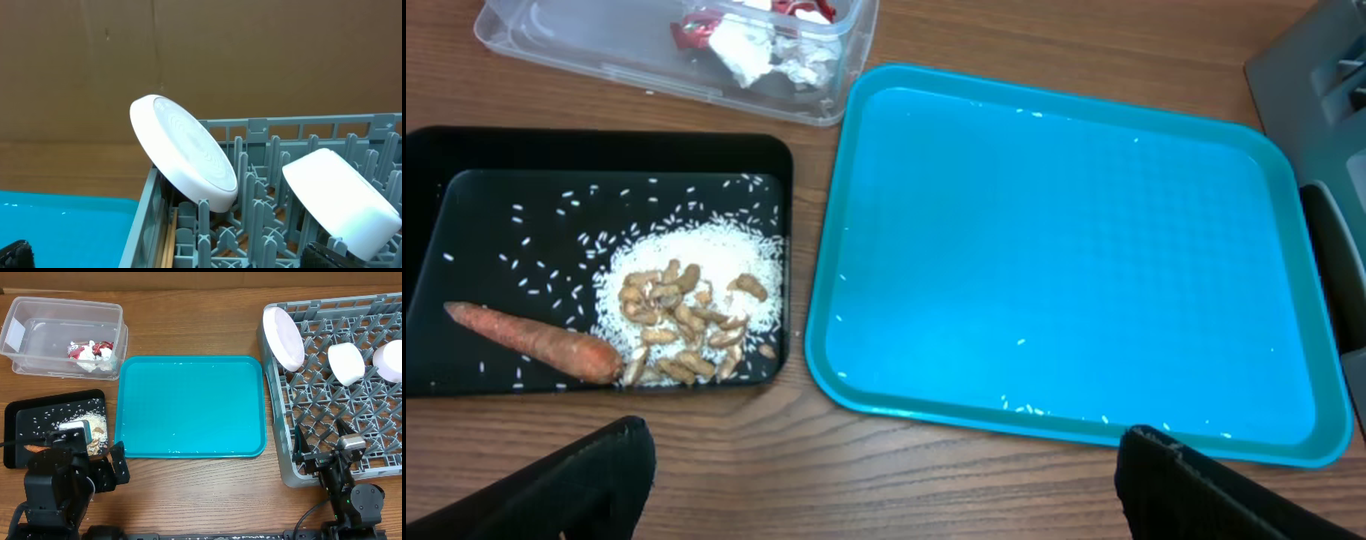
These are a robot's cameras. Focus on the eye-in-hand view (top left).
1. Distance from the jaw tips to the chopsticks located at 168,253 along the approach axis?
157 mm
